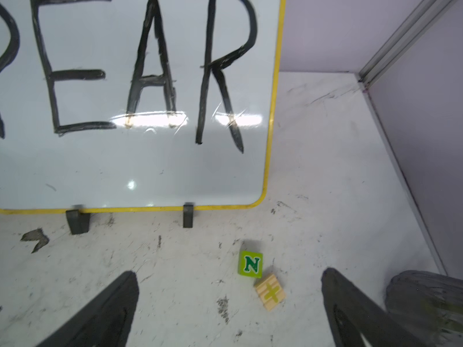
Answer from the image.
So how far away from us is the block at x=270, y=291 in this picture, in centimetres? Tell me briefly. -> The distance from the camera to the block at x=270, y=291 is 25.5 centimetres.
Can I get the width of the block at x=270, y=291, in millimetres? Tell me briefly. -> For the block at x=270, y=291, the width is 32 millimetres.
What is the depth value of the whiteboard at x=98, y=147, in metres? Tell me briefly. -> Along the camera's viewing axis, the whiteboard at x=98, y=147 is 0.229 metres out.
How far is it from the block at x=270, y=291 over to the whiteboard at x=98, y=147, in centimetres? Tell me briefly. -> A string stretched from the block at x=270, y=291 to the whiteboard at x=98, y=147 would measure 27.1 centimetres.
